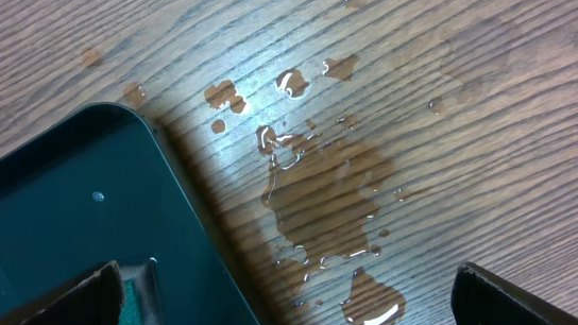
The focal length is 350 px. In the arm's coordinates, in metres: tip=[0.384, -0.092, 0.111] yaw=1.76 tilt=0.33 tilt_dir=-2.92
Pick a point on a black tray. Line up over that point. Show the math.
Black tray: pixel (84, 202)
Going straight down, the gripper lands at: (289, 191)
Error right in the image ~ -0.128 m
Error up in the image ~ -0.007 m
Image right, in the arm's axes = (cos(yaw), sin(yaw)) = (cos(1.76), sin(1.76)) = (-0.188, 0.982)
Image up, in the arm's axes = (-sin(yaw), cos(yaw)) = (-0.982, -0.188)
Move = error right * image right + error up * image up = -0.128 * (-0.188, 0.982) + (-0.007) * (-0.982, -0.188) = (0.031, -0.124) m
New position = tip + move = (0.384, -0.092) + (0.031, -0.124) = (0.415, -0.216) m
Length of the move = sqrt(0.031**2 + (-0.124)**2) = 0.128 m
Lined up before the move (within 0.02 m)? 0.128 >= 0.02, so no
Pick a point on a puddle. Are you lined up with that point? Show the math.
Puddle: pixel (372, 308)
Going straight down, the gripper lands at: (289, 191)
Error right in the image ~ 0.052 m
Error up in the image ~ -0.074 m
Image right, in the arm's axes = (cos(yaw), sin(yaw)) = (cos(1.76), sin(1.76)) = (-0.188, 0.982)
Image up, in the arm's axes = (-sin(yaw), cos(yaw)) = (-0.982, -0.188)
Move = error right * image right + error up * image up = 0.052 * (-0.188, 0.982) + (-0.074) * (-0.982, -0.188) = (0.063, 0.065) m
New position = tip + move = (0.384, -0.092) + (0.063, 0.065) = (0.447, -0.027) m
Length of the move = sqrt(0.063**2 + 0.065**2) = 0.091 m
Lined up (within 0.02 m)? 0.091 >= 0.02, so no
